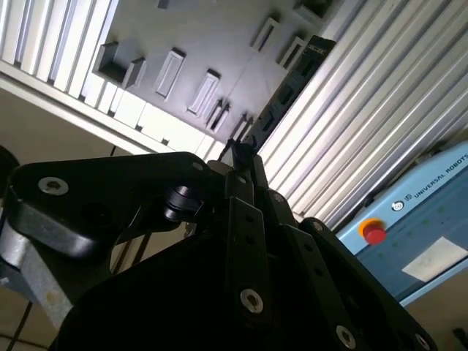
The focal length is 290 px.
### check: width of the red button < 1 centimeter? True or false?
False.

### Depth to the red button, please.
39.8 centimeters.

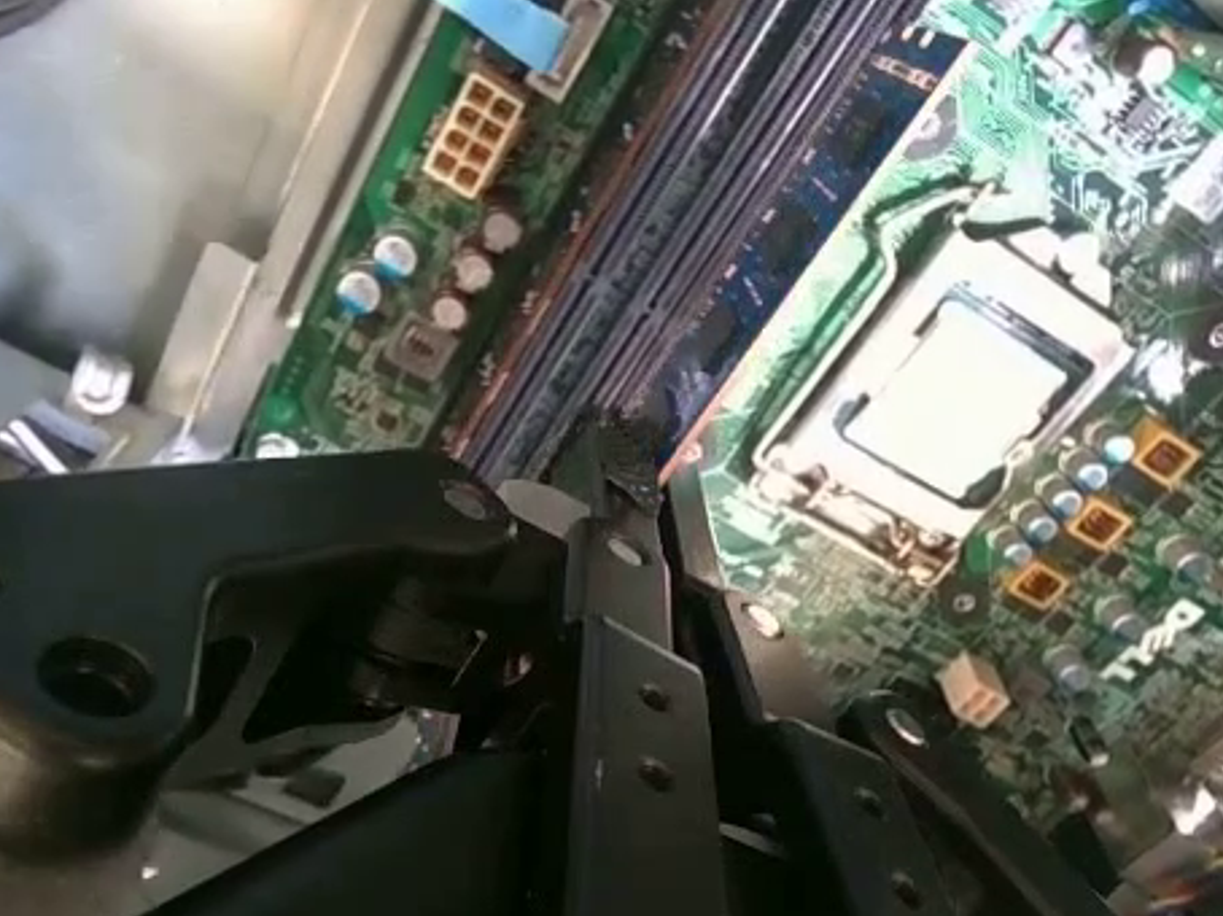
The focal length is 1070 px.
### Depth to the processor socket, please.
20.6 centimeters.

